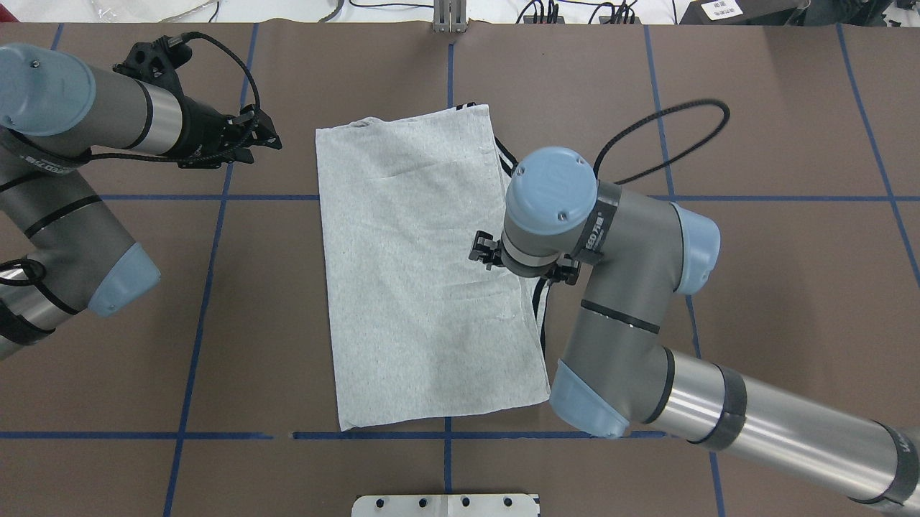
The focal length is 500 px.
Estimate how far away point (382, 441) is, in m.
0.754
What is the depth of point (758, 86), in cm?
99.2
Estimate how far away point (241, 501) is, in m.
0.718
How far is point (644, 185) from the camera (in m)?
0.912
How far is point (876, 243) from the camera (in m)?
0.881
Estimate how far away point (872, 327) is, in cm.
82.4
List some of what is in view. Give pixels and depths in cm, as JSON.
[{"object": "aluminium frame post", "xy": [448, 16], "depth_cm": 99.3}]
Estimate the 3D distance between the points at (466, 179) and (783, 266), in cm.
56.7
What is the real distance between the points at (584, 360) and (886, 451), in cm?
27.9
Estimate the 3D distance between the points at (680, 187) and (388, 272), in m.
0.545
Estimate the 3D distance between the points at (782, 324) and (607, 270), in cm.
54.3
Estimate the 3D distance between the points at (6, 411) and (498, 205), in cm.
83.0
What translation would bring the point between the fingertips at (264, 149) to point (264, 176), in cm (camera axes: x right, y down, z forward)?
-6.6, 1.2, 16.4
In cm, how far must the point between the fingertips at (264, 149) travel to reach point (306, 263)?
20.5
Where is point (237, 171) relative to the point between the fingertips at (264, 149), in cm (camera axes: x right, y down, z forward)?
-11.6, 0.3, 16.9
